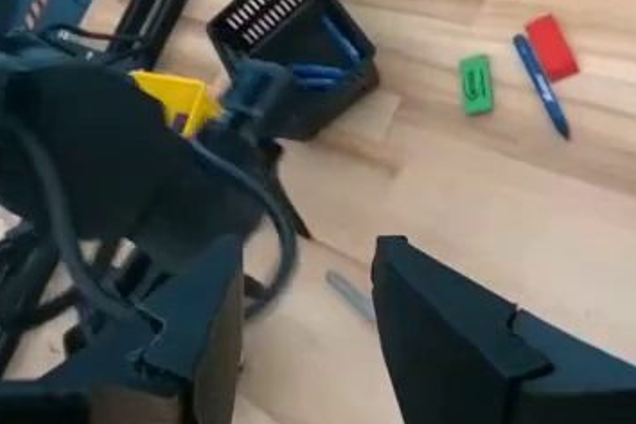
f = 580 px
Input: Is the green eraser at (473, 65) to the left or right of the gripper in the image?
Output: right
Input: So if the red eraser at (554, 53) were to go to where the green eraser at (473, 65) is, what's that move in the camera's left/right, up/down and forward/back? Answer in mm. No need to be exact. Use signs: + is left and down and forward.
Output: [+45, +4, +34]
